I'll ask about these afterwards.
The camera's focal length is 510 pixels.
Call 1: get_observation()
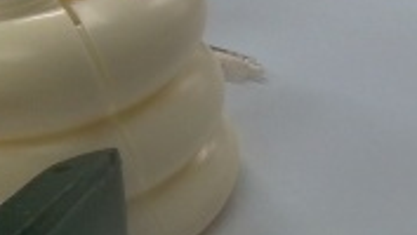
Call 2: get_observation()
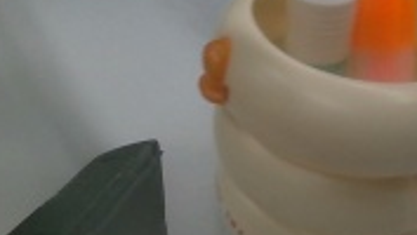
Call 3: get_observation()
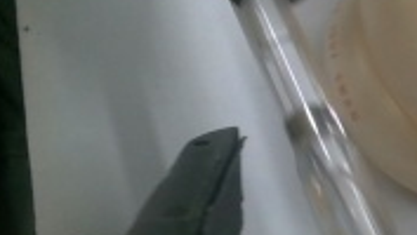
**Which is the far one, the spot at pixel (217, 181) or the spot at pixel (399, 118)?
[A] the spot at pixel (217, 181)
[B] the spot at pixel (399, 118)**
B

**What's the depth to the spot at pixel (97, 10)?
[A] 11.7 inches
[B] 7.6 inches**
B

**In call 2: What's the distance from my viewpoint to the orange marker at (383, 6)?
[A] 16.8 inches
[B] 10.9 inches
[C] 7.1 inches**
C

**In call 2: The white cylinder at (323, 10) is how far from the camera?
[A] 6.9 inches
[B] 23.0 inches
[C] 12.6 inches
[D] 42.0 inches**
A

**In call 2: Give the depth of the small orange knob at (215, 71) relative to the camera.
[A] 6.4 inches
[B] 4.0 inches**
A

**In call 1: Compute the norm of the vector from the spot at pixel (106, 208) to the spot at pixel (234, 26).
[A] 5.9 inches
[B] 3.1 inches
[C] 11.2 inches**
C

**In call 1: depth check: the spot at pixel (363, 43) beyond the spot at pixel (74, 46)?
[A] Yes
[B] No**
A

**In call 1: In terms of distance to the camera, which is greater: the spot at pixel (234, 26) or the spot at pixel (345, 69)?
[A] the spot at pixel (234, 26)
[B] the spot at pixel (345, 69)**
A

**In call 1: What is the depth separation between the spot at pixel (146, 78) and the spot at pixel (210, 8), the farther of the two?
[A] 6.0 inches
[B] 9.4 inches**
B

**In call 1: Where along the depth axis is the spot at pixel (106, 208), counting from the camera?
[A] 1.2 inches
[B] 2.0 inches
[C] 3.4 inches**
C

